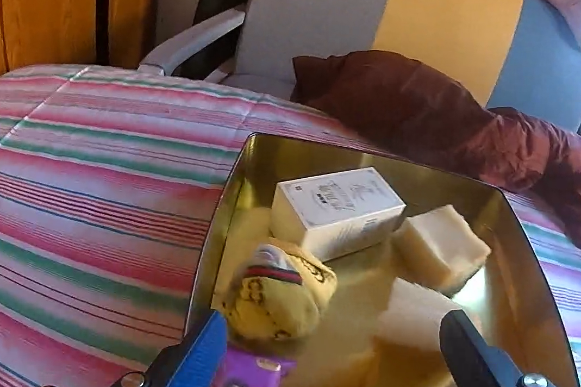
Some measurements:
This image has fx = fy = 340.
- Sharing only one half of the picture, right or left, which half would mostly leave out the yellow sponge at pixel (438, 244)?
- Left
- If the yellow sponge at pixel (438, 244) were knocked straight sideways toward the closer of the photo's left and right edges, which edge would it head for, left or right?
- Right
